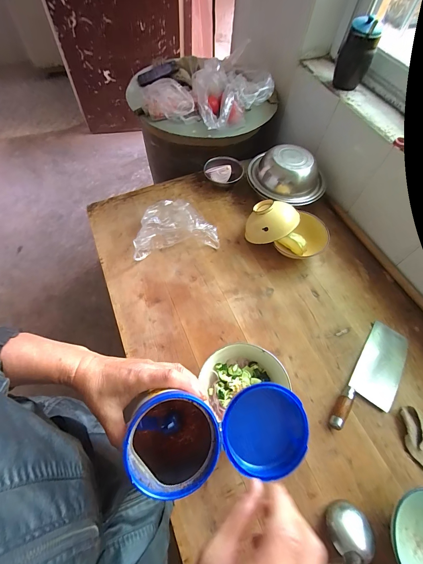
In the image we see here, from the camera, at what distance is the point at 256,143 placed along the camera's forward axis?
3.574 feet

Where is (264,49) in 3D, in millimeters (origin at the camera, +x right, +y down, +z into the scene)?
(203, -887, 1009)

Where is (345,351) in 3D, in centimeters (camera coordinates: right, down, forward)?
(36.9, 19.1, 73.0)

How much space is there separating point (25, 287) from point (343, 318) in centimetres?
165.8

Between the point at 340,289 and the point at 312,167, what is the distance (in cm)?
42.2

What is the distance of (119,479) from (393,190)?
102.0 cm

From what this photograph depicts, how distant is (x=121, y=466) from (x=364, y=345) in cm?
66.8

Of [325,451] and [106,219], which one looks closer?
[325,451]

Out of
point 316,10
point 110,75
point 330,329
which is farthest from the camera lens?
point 110,75

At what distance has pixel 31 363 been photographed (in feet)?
1.073

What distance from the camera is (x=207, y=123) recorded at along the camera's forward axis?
895 mm

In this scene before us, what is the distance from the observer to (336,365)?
70.9cm

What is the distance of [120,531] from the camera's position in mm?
351

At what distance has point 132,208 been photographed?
0.976m

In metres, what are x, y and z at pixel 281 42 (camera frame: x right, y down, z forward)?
(0.267, -0.913, 1.009)

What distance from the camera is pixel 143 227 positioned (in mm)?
853

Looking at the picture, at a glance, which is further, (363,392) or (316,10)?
(316,10)

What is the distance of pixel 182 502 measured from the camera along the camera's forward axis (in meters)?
0.540

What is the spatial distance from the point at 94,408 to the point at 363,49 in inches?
46.49

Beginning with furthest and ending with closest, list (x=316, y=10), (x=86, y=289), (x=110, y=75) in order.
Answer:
1. (x=110, y=75)
2. (x=86, y=289)
3. (x=316, y=10)

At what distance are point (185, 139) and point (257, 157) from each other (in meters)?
0.282

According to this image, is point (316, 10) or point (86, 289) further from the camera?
point (86, 289)

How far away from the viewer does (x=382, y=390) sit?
2.215 feet
